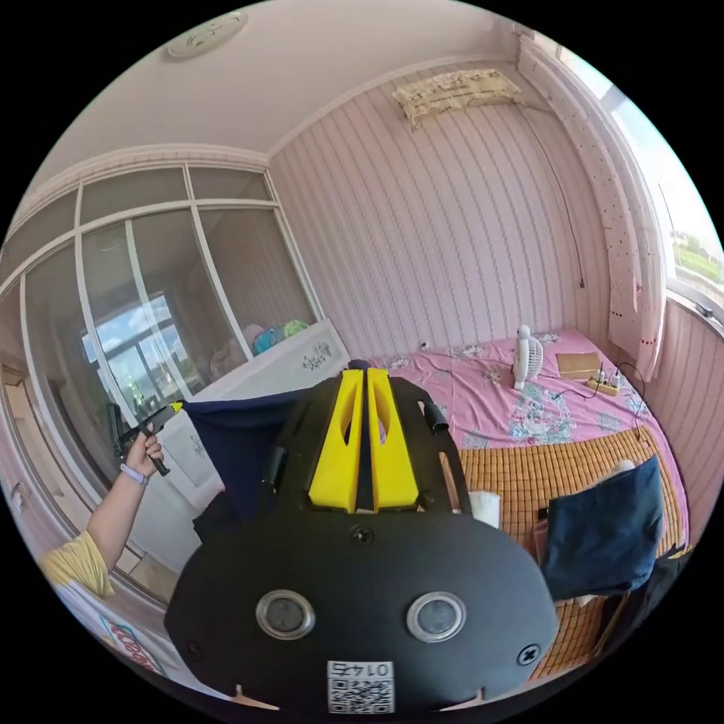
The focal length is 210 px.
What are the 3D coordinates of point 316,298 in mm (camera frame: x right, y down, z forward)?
(-488, -747, 2118)

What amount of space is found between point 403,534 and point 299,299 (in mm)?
2212

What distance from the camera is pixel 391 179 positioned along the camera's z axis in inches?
50.63

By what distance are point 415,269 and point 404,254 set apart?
15.5 centimetres

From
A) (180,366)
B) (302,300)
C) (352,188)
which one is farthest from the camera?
(302,300)

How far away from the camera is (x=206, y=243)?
3.858 feet

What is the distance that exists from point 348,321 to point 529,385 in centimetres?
169.2

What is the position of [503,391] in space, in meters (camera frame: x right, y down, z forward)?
(0.772, 0.118, 1.008)

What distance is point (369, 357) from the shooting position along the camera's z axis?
2176 millimetres

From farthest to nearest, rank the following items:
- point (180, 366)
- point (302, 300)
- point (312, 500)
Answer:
point (302, 300) → point (180, 366) → point (312, 500)

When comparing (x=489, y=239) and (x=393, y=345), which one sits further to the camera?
(x=393, y=345)

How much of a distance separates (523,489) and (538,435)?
0.273 m

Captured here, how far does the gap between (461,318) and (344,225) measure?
131.9 cm

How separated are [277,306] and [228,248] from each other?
70.2 centimetres

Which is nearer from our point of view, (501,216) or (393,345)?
(501,216)

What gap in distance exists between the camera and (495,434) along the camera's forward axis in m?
0.791

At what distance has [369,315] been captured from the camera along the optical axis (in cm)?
200.9

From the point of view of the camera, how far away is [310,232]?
70.06 inches

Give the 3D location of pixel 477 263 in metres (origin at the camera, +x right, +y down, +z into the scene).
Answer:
(0.901, -0.827, 1.392)

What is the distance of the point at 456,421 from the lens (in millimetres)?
973

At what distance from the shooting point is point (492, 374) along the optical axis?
1.176 m

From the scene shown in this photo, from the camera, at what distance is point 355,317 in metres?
2.084

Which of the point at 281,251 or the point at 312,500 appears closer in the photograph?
the point at 312,500
